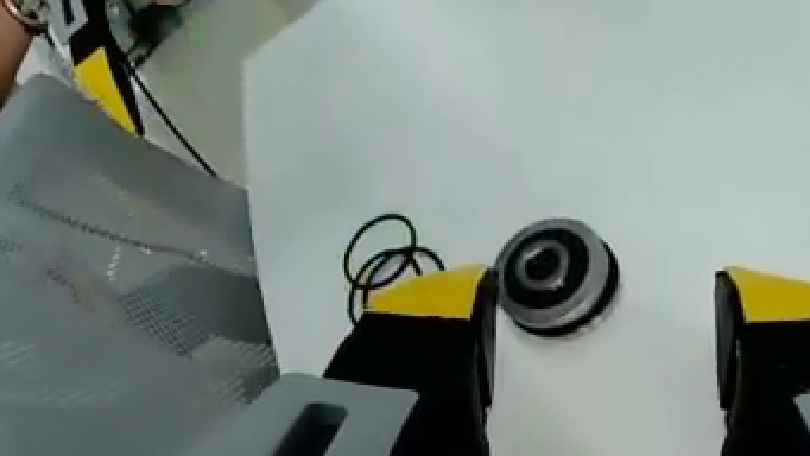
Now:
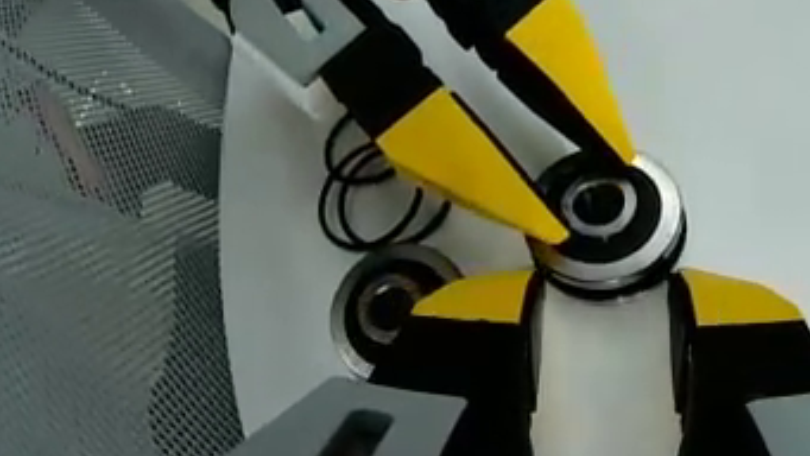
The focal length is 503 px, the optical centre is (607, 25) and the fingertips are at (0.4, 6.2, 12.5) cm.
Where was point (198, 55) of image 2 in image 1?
[216, 214]
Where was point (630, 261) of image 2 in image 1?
[570, 306]
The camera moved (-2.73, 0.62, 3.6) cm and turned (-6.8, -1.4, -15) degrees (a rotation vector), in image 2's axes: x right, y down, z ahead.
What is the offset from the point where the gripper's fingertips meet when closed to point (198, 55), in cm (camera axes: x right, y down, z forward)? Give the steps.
Same point in image 1: (216, 214)
Lens distortion: too large to triangulate
Estimated depth ~ 22.5 cm
Right of the camera ~ -24.3 cm
Down from the camera ~ 1.8 cm
Offset = (right, down, depth) - fingertips = (-24.3, 1.8, 22.5) - (0.4, 6.2, 12.5) = (-24.7, -4.4, 10.0) cm
Between the fingers? no
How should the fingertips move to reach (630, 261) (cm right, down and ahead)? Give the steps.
Same point in image 1: (570, 306)
Lens distortion: too large to triangulate
Estimated depth ~ 11.1 cm
Right of the camera ~ 0.5 cm
Down from the camera ~ 5.7 cm
Offset = (right, down, depth) - fingertips = (0.5, 5.7, 11.1) - (0.4, 6.2, 12.5) = (0.1, -0.5, -1.4) cm
Between the fingers? yes
